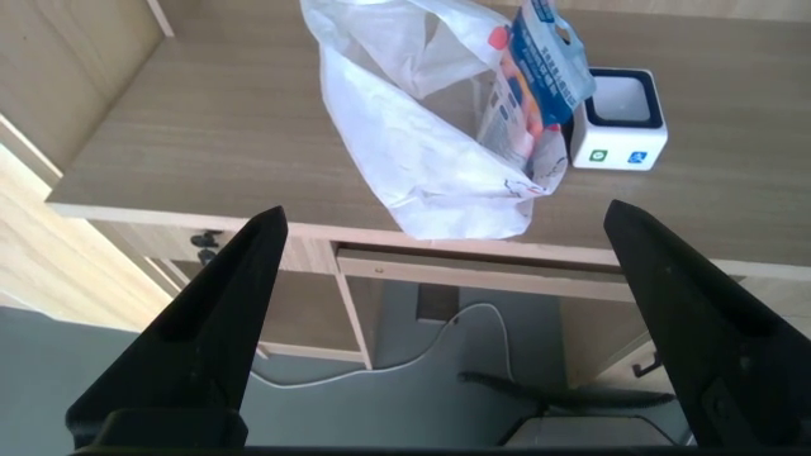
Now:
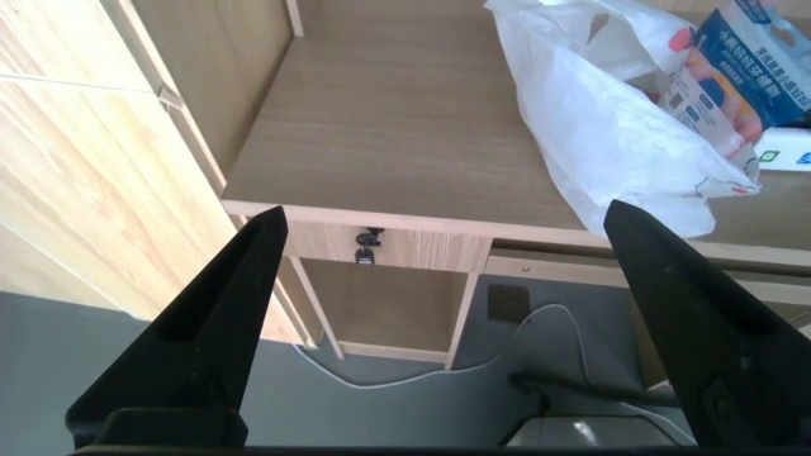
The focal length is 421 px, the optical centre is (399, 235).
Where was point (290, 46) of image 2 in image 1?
[159, 46]
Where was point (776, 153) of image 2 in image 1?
[604, 153]
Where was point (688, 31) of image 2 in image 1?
[504, 28]
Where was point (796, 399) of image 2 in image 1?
on the gripper
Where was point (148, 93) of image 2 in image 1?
out of view
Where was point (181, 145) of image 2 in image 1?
[0, 147]
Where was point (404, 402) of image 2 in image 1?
[324, 401]
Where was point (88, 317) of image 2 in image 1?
[17, 318]
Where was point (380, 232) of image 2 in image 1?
[217, 234]
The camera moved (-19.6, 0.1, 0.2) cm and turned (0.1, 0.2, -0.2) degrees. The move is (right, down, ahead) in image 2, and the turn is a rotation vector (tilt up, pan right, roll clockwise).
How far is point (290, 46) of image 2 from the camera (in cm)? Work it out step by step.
Match in image 1: (159, 46)
Lens distortion: small
With the camera's turn undone = (159, 46) rotated by (-0.1, -0.2, 0.2) degrees = (158, 46)
Shift in x = 158 - 290 = -132 px
Pixels from centre = 158 - 399 = -241 px
Depth = (focal length * move right - pixels from centre * move ahead) / shift = (421 * (-19.6) - (-241) * 0.2) / (-132) = (-8251.6 - (-48.2)) / (-132) = -8203.4 / (-132) = 62.1 cm
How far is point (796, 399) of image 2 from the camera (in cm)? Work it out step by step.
Match in image 1: it moves with the camera, so can't triangulate
Depth ≈ 6.6 cm
